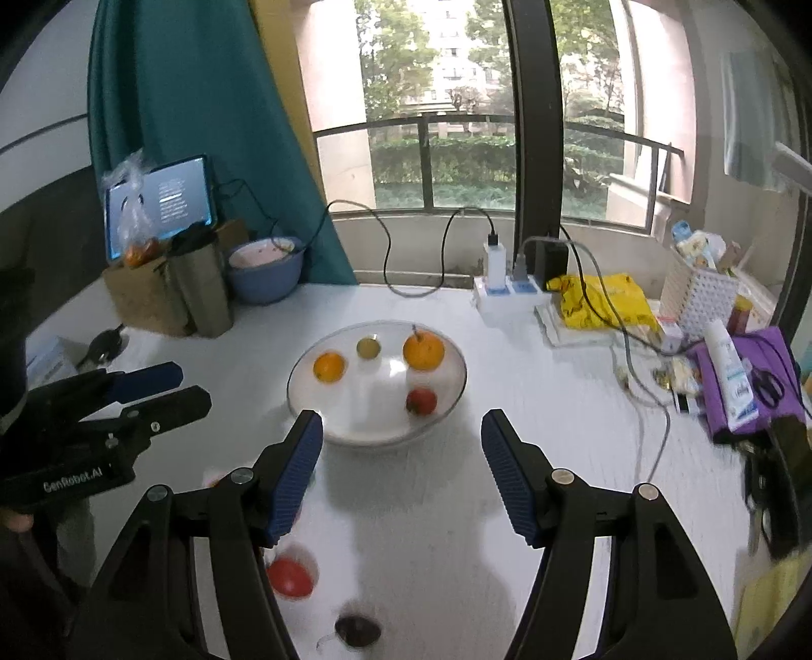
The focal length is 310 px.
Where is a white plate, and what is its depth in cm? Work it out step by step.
Pixel: (371, 406)
Edge pixels: (286, 384), (466, 384)
Apparent size = 466 - 286 = 180 px
Actual size ≈ 17.0 cm
Distance = focal length * actual size / apparent size = 310 * 17.0 / 180 = 29.3 cm
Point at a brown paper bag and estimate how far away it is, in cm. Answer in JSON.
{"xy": [142, 300], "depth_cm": 39.2}
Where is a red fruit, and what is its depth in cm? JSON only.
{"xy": [290, 576], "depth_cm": 14.1}
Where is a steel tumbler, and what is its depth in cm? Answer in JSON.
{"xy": [201, 285], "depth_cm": 36.3}
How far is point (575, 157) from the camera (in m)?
1.406
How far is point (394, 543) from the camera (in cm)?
17.9
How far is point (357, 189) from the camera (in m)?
1.823
